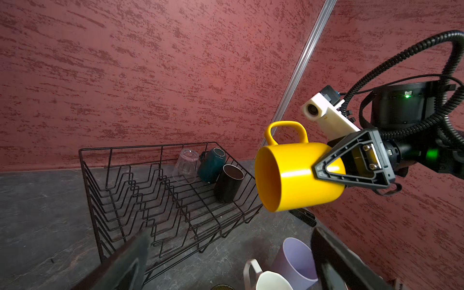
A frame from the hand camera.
### From the wrist camera's view, toward which side should the yellow mug seen at (289, 186) be moved to get in line with the gripper?
A) left B) right
A) left

### Is the black mug seen at (228, 183) too far for the gripper's fingertips, given they can travel 20 cm at most?
A) Yes B) No
A) Yes

### The black mug seen at (228, 183) stays put while the yellow mug seen at (289, 186) is moved to it. Is that move closer to the camera or farther from the camera?
A) closer B) farther
B) farther

